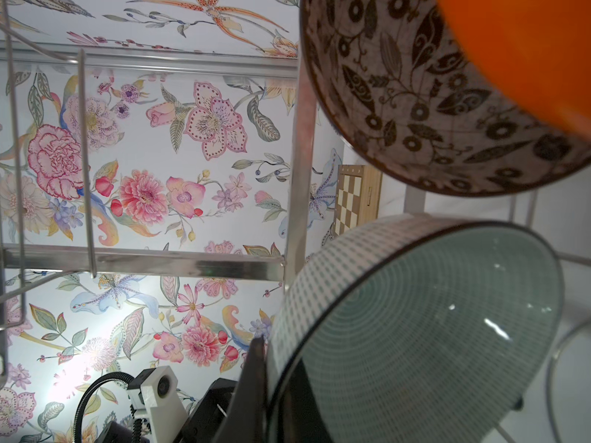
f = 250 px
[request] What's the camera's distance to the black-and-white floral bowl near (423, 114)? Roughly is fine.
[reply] about 0.12 metres
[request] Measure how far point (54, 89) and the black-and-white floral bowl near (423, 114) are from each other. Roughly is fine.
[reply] about 0.76 metres
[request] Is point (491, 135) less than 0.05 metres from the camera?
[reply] no
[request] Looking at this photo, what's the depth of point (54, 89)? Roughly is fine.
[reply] about 0.51 metres
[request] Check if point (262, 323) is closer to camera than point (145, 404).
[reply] no
